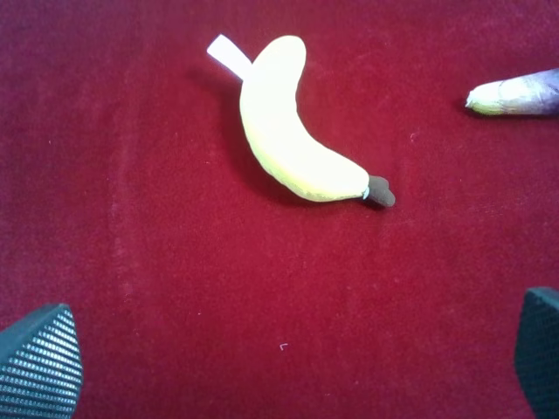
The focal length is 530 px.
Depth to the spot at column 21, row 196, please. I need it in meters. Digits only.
0.437

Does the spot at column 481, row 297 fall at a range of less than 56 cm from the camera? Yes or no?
Yes.

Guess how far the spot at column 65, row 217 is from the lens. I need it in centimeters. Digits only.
42.8

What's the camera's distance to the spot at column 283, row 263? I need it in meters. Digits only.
0.411

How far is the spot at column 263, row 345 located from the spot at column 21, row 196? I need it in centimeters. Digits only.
23.3

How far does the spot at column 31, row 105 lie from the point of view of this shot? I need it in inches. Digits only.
19.0

